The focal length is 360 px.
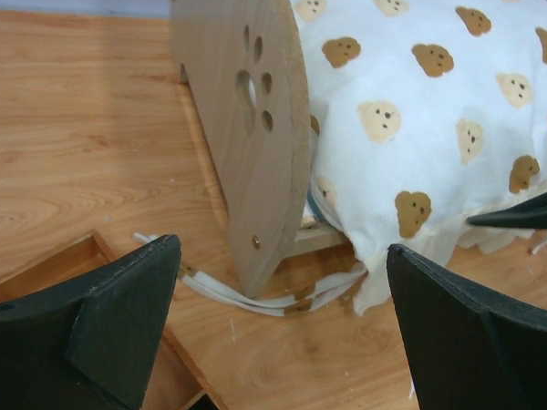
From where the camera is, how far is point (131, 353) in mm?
107

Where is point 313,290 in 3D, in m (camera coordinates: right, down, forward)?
(0.041, 0.087, 0.363)

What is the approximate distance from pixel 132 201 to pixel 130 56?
23.9cm

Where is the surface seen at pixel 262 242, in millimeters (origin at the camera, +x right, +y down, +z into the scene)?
(-9, 30, 287)

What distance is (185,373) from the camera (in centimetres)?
31.0

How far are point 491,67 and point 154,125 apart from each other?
0.38 m

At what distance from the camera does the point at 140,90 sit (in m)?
0.48

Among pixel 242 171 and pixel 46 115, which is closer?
pixel 242 171

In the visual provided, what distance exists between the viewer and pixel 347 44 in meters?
0.32

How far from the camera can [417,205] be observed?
281mm

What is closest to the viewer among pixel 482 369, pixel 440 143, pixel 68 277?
pixel 482 369

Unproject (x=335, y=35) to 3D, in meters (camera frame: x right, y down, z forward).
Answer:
(0.059, -0.159, 0.330)

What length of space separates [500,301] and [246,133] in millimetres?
222

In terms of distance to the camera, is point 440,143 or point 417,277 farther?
point 440,143

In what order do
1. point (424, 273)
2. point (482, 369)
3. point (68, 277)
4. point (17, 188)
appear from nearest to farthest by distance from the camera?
point (482, 369), point (424, 273), point (68, 277), point (17, 188)

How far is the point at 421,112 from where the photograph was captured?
29.0 centimetres

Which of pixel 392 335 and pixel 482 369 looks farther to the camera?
pixel 392 335

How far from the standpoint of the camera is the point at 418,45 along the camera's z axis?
31.4cm

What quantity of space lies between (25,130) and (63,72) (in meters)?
0.10

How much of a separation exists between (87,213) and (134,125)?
13.2 centimetres

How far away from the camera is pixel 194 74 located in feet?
1.34

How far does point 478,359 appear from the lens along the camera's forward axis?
0.252ft

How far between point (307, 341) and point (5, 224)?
0.32 meters
